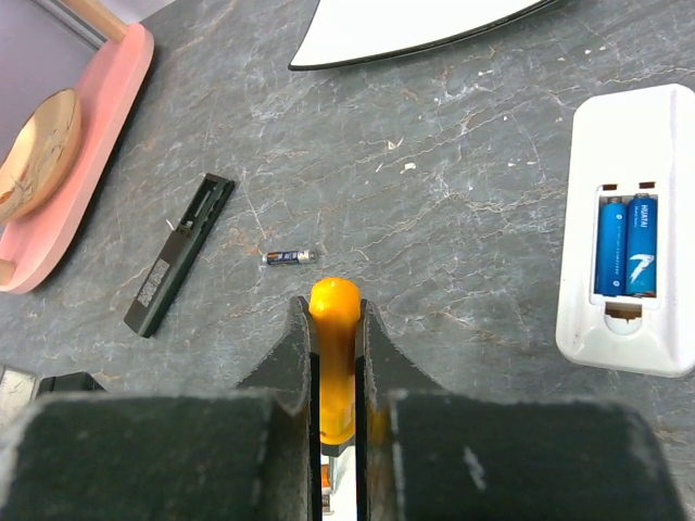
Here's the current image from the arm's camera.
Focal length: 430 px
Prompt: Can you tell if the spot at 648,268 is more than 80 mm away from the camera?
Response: yes

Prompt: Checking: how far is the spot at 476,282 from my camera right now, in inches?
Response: Relative to the camera, the spot at 476,282 sits at a depth of 8.8 in.

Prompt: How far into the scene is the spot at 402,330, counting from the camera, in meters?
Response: The spot at 402,330 lies at roughly 0.237 m from the camera.

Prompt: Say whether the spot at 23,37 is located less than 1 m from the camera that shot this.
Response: yes

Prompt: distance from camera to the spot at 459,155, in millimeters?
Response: The distance from the camera to the spot at 459,155 is 258 mm.

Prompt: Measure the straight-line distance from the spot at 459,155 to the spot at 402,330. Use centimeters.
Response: The real-world distance between the spot at 459,155 and the spot at 402,330 is approximately 11.1 cm.

